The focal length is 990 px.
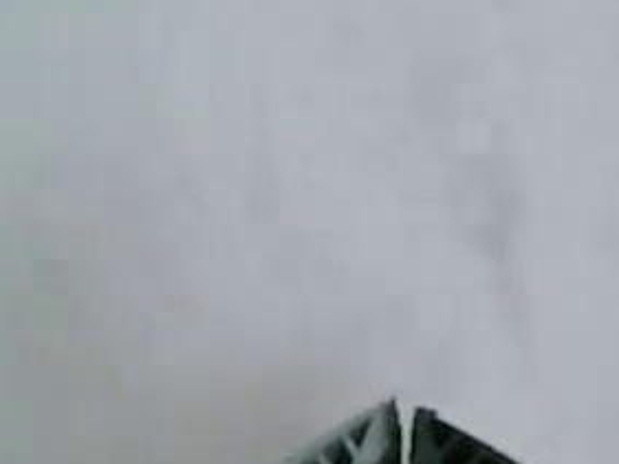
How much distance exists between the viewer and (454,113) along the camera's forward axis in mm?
176

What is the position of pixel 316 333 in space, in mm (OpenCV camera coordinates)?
(1, 17, 171)

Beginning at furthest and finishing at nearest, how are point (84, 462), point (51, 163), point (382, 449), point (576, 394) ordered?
1. point (51, 163)
2. point (84, 462)
3. point (576, 394)
4. point (382, 449)

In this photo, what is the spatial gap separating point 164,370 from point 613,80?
3.66 inches

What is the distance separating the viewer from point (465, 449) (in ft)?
0.385

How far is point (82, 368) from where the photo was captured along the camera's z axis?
0.184 meters

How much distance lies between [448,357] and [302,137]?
5.1cm

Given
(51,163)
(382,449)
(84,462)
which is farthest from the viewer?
(51,163)

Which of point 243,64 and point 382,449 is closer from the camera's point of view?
point 382,449

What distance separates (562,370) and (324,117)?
65 mm

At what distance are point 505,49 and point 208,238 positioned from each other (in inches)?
2.50

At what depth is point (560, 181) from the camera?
0.539ft

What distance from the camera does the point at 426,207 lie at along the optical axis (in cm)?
17.1

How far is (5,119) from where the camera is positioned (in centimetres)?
21.0

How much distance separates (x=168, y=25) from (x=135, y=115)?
20mm

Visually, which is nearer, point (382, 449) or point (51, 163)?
point (382, 449)

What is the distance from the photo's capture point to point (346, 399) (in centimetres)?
16.4

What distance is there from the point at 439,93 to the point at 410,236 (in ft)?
0.090

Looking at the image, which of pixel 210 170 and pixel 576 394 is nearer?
pixel 576 394

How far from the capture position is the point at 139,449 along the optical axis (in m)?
0.175

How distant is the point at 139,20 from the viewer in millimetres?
207

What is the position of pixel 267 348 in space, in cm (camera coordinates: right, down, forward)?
(-0.7, 2.0, 17.3)

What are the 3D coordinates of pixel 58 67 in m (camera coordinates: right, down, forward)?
(-0.049, -0.033, 0.210)
